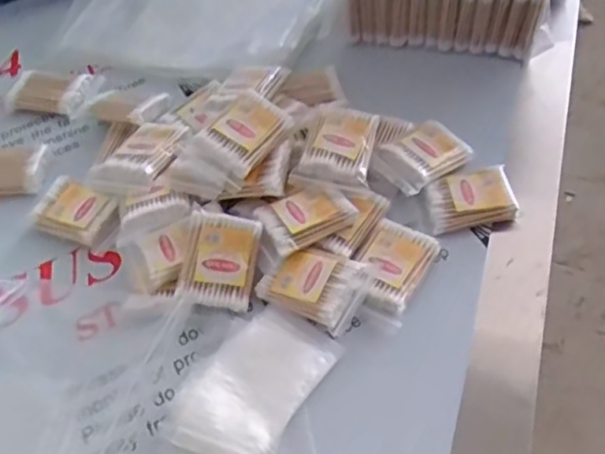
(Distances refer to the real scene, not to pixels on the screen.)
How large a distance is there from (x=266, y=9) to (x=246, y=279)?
35.0 centimetres

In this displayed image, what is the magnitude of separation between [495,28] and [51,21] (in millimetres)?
504

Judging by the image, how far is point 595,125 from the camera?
45.00 inches

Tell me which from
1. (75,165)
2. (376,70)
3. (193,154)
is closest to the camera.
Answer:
(193,154)

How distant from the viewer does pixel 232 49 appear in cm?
65.6

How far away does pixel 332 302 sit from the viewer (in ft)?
1.536

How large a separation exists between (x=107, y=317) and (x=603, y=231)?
2.937 feet

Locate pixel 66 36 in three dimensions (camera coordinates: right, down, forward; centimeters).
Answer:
(-27.2, -21.9, 72.9)

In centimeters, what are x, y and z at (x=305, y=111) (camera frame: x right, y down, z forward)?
(0.3, -10.7, 58.1)

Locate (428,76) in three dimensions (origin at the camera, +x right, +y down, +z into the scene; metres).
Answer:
(0.141, -0.170, 0.698)

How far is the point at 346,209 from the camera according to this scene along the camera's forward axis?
512mm

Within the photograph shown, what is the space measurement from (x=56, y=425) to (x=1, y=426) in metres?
0.038

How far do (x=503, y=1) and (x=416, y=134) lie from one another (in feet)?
0.570

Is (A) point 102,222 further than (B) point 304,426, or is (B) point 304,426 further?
(A) point 102,222

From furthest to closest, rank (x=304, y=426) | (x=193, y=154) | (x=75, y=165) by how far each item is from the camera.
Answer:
1. (x=75, y=165)
2. (x=193, y=154)
3. (x=304, y=426)

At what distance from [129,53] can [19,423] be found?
1.351 feet

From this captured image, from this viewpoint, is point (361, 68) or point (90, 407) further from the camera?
point (361, 68)

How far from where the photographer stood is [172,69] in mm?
663

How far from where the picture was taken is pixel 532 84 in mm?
650

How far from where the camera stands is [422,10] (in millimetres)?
639

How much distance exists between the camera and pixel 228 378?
449 millimetres

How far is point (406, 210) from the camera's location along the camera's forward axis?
21.28 inches

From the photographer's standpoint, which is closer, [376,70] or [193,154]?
[193,154]
